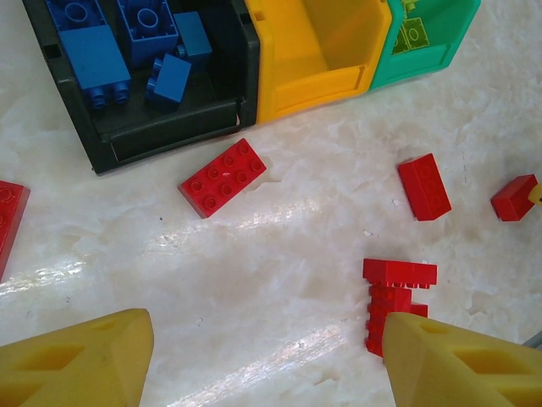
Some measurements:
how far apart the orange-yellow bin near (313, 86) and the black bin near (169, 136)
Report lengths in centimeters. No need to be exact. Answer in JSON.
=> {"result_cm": 12}
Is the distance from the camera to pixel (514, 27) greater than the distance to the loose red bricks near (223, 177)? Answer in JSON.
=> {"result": true}
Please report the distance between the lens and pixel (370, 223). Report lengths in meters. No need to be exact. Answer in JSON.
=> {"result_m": 0.33}
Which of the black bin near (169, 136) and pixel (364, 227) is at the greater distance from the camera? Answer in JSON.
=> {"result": "pixel (364, 227)"}
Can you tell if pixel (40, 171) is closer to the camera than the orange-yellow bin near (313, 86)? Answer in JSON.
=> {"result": true}
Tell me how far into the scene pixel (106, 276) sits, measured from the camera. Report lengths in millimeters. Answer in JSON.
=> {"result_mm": 235}
